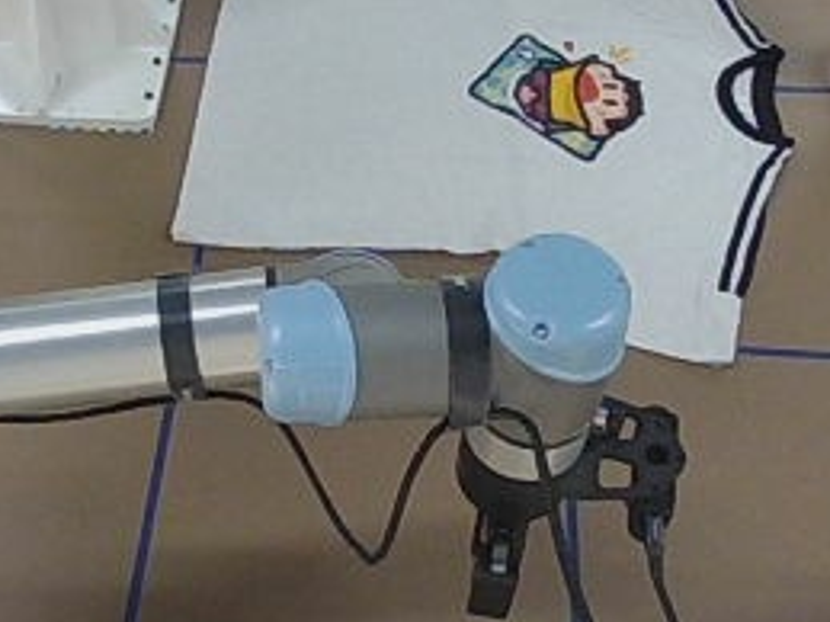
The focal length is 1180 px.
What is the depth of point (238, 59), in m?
1.477
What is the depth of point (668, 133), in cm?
141.1
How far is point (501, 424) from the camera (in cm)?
66.3
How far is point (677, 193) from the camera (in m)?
1.350
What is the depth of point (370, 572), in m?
1.087
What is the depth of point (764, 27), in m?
1.520
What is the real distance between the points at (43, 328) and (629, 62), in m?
0.995
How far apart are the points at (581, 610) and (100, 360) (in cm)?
54.2
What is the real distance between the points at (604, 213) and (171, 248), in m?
0.487
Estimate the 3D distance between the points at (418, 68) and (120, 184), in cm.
40.2
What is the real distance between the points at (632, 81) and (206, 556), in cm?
79.7
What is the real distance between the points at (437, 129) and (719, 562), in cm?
60.9
